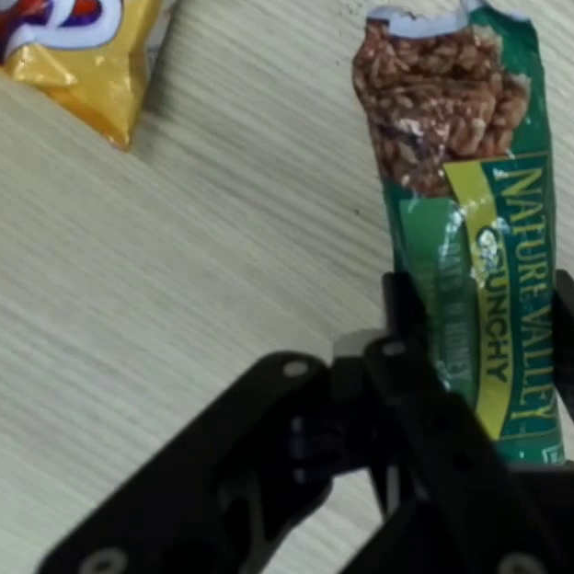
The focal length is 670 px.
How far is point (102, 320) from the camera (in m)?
0.239
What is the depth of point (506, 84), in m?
0.144
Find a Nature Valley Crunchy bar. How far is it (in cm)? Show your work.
Position in the image: (449, 78)
Endpoints: (393, 243), (553, 225)
Size in pixels = √((553 − 393)² + (243 − 225)²) = 161 px
Physical size ≈ 3.6 cm
Distance = focal length × physical size ÷ size in pixels = 670 × 3.6 ÷ 161 = 15.0 cm
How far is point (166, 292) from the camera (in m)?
0.235
